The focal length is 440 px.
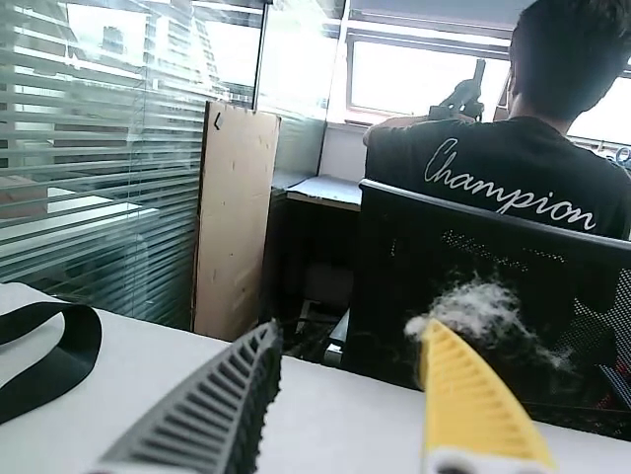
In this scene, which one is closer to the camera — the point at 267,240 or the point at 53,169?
the point at 53,169

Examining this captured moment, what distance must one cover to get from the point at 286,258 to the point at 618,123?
156.2cm

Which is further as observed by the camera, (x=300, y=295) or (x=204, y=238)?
(x=300, y=295)

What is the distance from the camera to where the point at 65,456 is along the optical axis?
1.023ft

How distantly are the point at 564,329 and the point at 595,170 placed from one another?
26.9 centimetres

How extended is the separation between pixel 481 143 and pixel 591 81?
6.63 inches

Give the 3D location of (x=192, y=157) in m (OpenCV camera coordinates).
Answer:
(-0.264, -0.172, 0.951)

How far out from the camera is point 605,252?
447 millimetres

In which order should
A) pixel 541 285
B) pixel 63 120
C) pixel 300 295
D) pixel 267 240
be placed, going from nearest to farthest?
pixel 541 285
pixel 63 120
pixel 267 240
pixel 300 295

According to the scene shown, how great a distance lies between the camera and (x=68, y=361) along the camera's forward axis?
1.285 feet

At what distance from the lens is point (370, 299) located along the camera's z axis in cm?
63.0

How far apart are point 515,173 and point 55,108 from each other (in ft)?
2.24

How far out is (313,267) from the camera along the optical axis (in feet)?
6.65

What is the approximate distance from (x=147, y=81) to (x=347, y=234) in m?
1.26

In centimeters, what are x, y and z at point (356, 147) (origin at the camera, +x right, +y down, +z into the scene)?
(17.7, -39.9, 196.5)

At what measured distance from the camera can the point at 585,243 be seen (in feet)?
1.46

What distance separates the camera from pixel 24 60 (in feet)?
1.88

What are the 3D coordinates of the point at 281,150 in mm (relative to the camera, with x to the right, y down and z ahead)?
(-114, -285, 1448)

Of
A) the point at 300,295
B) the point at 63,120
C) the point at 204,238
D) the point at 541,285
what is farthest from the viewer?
the point at 300,295

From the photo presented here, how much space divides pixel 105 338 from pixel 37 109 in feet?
1.16

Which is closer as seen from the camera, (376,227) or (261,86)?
(376,227)

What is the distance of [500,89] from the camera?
6.618 feet

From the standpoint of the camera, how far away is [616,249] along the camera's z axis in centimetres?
44.1
